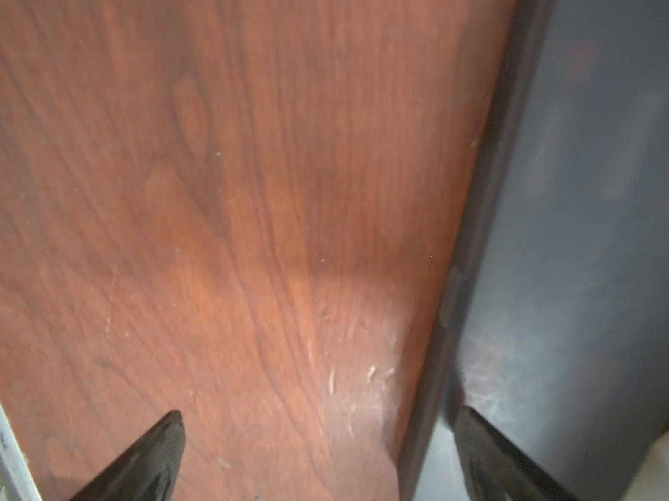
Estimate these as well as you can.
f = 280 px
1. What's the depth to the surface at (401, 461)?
12.9 cm
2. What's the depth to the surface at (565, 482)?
10.0 cm
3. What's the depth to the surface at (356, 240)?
11.2 cm
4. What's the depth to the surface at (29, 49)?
10.6 cm
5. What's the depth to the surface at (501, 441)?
7.7 cm
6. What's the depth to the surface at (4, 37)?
10.6 cm
